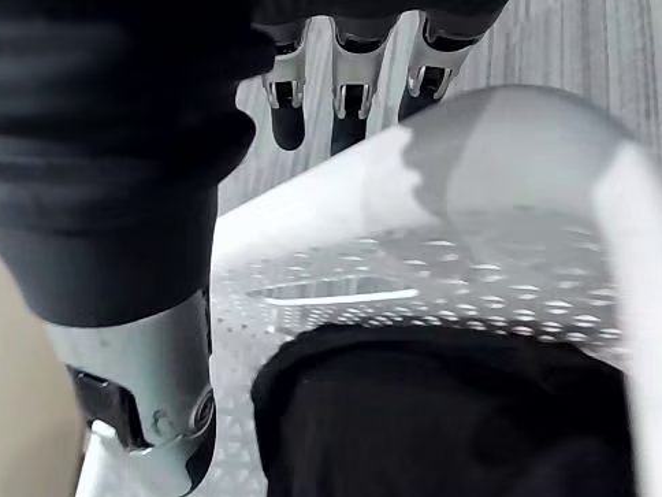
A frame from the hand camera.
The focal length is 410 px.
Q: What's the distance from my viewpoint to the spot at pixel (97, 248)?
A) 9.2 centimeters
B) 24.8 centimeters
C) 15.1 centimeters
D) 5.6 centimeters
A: D
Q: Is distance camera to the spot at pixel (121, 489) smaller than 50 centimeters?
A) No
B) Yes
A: B
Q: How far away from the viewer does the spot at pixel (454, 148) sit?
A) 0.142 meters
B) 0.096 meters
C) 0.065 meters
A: B
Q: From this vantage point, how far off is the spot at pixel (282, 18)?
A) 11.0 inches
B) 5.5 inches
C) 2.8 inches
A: C
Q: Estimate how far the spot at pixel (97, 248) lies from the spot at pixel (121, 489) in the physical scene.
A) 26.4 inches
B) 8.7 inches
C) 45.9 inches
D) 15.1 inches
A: B
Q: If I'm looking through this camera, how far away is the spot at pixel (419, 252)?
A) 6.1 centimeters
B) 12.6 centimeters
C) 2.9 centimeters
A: B
